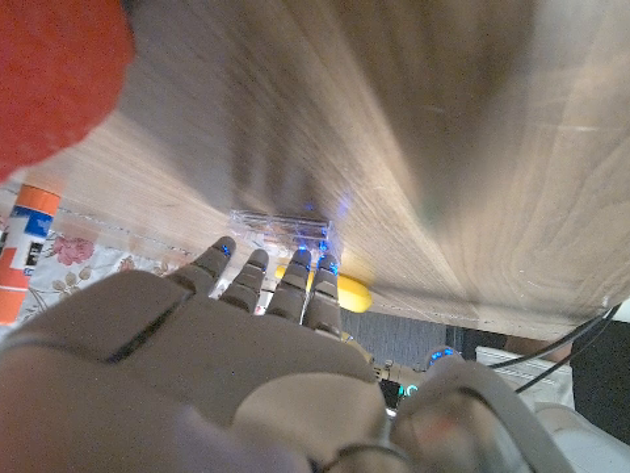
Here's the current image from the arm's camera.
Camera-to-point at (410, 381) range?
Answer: 33.7 centimetres.
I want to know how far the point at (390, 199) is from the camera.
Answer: 13.4 centimetres.
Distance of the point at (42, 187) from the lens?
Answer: 22.7 centimetres.
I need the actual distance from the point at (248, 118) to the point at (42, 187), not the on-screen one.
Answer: 23.6 centimetres.
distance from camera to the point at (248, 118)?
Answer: 9.7 centimetres.
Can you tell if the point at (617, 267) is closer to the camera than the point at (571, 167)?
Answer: No.
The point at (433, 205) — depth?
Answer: 13.3 centimetres.
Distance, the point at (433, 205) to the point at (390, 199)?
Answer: 1.9 centimetres.
